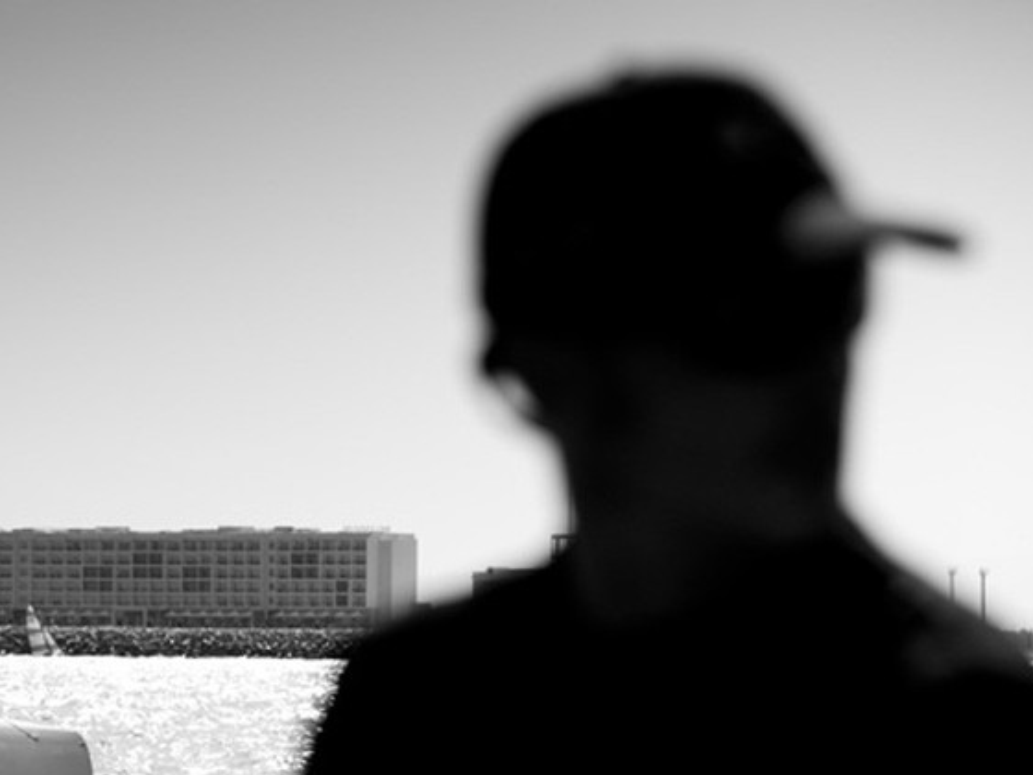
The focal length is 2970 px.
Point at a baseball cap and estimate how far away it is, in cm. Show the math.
Location: (677, 227)
Edges: (486, 202), (958, 246)
Span in the image = √((958 − 486)² + (246 − 202)²) = 474 px
Actual span ≈ 26.0 cm
Distance = focal length × actual span / span in the image = 2970 × 26.0 / 474 = 162.9 cm
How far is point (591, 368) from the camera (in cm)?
163.9
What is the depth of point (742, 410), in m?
1.629
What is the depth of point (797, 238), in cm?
161.8
